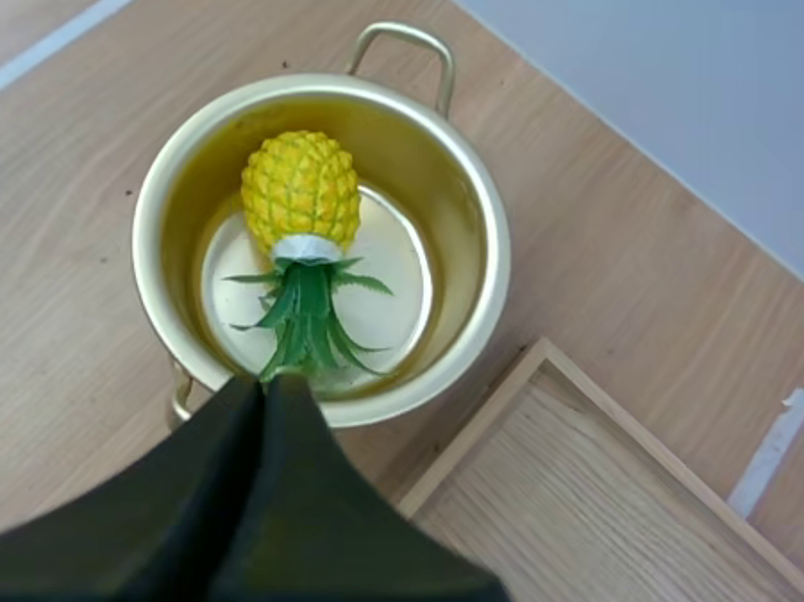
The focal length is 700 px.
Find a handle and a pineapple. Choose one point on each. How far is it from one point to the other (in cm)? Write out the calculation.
Handle: at (385, 27), depth ≈ 32.9 cm
Pineapple: at (301, 183), depth ≈ 32.2 cm
Difference in the image plane ≈ 8.4 cm
Depth difference = 32.9 - 32.2 = 0.7 cm
Total distance = sqrt(difference in the image plane^2 + depth difference^2) = sqrt(8.4^2 + 0.7^2) = 8.4 cm
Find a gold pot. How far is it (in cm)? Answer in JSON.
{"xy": [433, 238], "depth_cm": 36.5}
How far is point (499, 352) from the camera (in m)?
0.363
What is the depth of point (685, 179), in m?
0.413
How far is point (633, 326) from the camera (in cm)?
37.7
